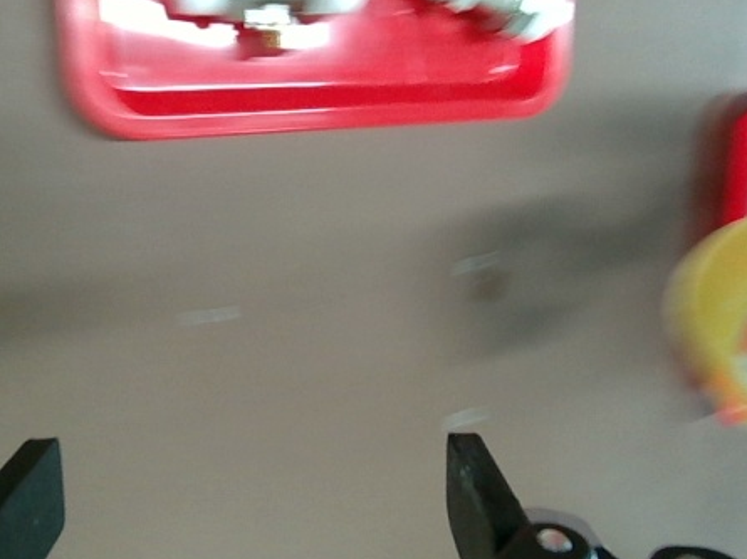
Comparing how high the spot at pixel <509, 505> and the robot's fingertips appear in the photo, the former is lower.
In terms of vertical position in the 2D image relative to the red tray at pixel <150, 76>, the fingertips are further down.
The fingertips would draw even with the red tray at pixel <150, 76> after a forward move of 21.8 cm.
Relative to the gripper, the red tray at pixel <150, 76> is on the left.
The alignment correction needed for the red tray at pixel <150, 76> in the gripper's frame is 7.5 cm to the left and 11.5 cm up.
